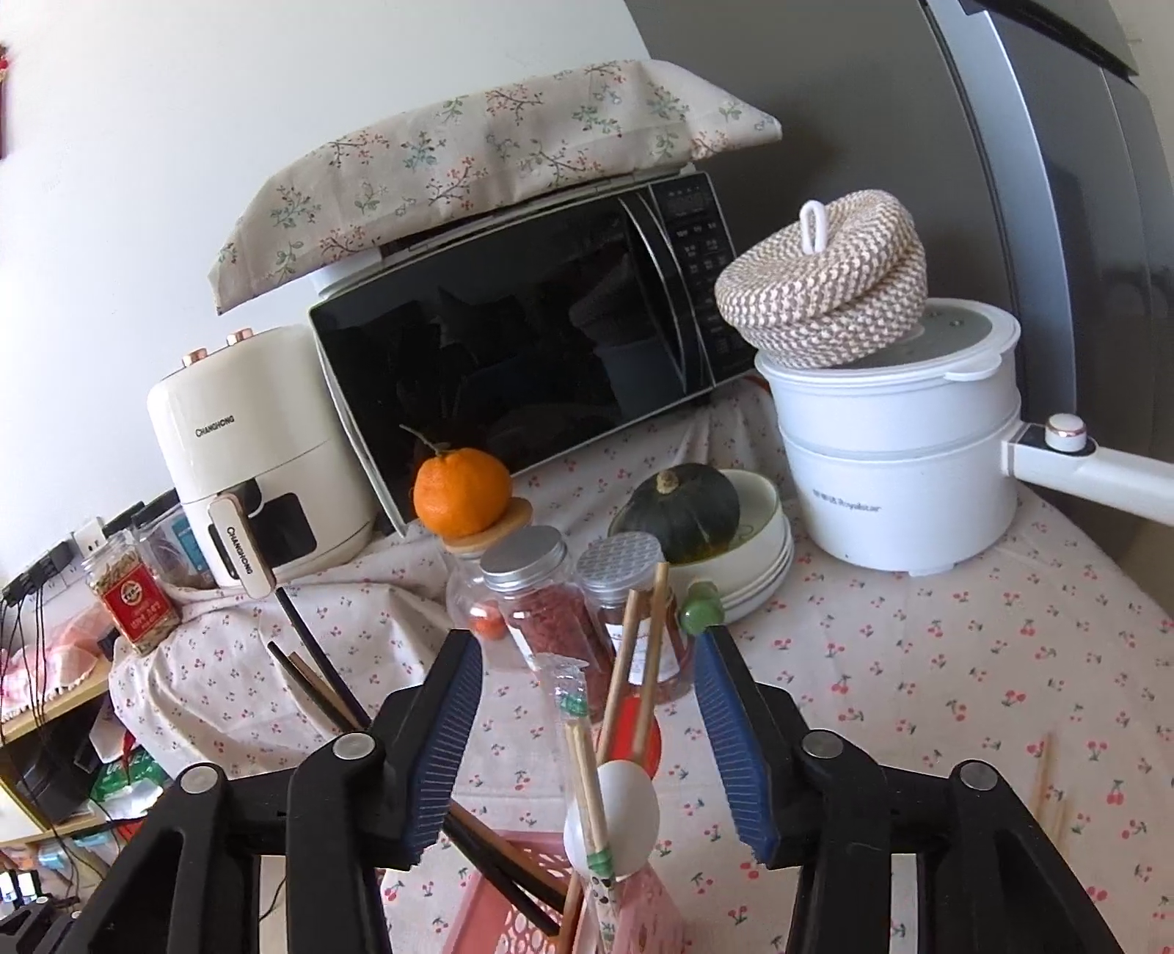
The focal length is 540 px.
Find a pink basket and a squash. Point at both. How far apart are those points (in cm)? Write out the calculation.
Pink basket: at (486, 925), depth ≈ 17.8 cm
Squash: at (687, 505), depth ≈ 43.1 cm
Gap in the image plane ≈ 21.7 cm
Depth gap = 43.1 - 17.8 = 25.3 cm
Total distance = √(gap in the image plane² + depth gap²) = √(21.7² + 25.3²) = 33.3 cm
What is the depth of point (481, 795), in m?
0.349
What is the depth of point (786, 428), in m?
0.431
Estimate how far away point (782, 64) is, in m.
0.510
